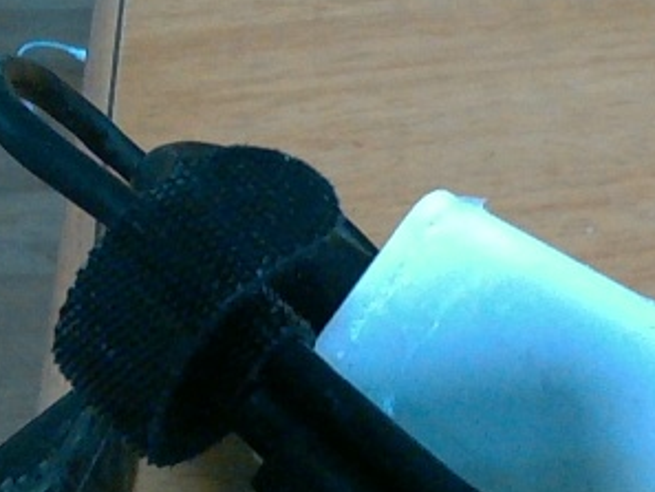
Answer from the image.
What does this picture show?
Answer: A close-up of a black cable bundled with a rough-textured black strap, next to a pale bluish-white object with a rounded corner, on a light brown wood-grain surface.
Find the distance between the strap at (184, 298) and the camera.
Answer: 6.9 cm
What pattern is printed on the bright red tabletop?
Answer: The tabletop isn't red; it is light brown with a wood-grain pattern.
